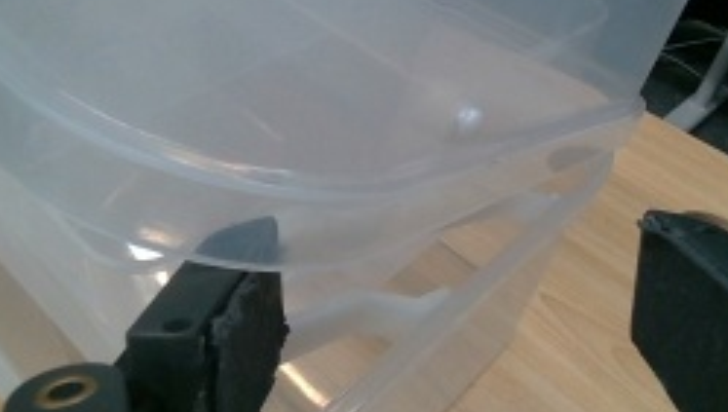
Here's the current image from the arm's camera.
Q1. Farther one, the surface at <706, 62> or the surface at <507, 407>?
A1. The surface at <706, 62>

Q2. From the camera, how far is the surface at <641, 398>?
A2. 0.253 m

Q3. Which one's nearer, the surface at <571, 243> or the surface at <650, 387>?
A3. The surface at <650, 387>

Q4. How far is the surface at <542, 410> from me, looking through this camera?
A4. 0.246 m

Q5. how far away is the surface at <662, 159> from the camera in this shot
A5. 0.366 m

